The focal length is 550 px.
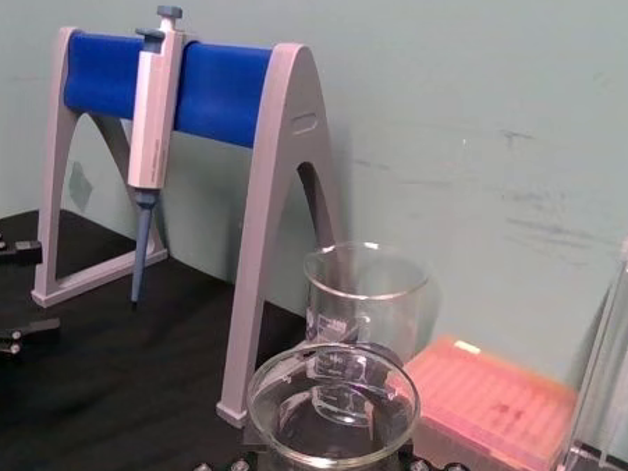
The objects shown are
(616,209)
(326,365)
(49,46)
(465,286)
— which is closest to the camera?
(326,365)

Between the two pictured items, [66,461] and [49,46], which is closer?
[66,461]

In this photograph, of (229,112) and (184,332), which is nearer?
(229,112)

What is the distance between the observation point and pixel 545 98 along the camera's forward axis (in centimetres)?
35.8

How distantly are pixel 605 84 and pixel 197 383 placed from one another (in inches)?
14.60

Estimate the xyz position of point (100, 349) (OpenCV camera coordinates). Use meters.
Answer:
(-0.198, 0.106, 0.500)

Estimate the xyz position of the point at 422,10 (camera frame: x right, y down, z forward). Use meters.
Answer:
(0.076, -0.158, 0.391)

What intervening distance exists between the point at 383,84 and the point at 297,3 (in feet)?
0.339

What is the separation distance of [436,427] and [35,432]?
0.966 feet

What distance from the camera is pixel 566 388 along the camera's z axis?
38.7 centimetres

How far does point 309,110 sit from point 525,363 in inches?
9.87

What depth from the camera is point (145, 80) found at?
15.95 inches

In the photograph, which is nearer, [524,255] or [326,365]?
[326,365]

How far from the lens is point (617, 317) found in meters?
0.355

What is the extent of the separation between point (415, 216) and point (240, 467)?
332 millimetres

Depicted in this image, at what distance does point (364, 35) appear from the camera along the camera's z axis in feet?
1.396

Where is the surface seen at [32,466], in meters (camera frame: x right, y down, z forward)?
(-0.196, 0.161, 0.370)

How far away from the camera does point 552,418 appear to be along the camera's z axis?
0.361 metres

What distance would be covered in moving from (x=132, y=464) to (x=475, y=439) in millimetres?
235

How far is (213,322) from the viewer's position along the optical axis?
547 millimetres

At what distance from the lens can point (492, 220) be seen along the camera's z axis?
1.331 feet

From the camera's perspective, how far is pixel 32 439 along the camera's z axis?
39.3cm

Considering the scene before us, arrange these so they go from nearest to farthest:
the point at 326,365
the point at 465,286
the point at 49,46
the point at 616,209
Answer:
the point at 326,365
the point at 616,209
the point at 465,286
the point at 49,46
